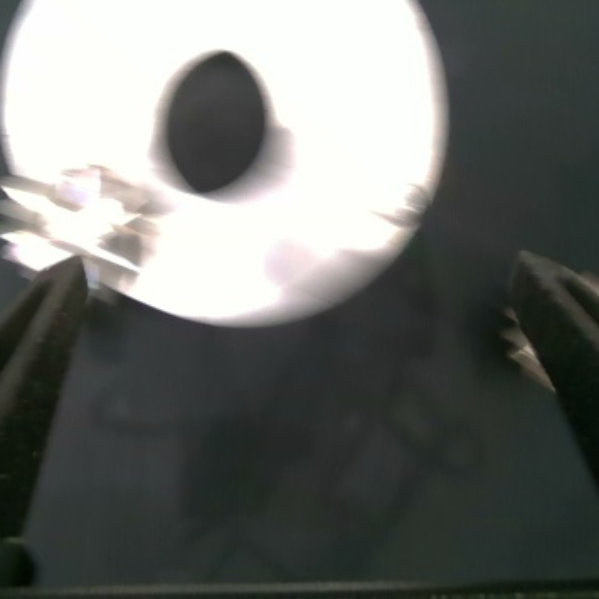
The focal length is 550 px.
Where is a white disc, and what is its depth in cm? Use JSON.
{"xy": [265, 251], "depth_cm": 19.2}
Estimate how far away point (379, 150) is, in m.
0.183
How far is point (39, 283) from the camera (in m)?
0.111
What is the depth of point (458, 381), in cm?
21.0
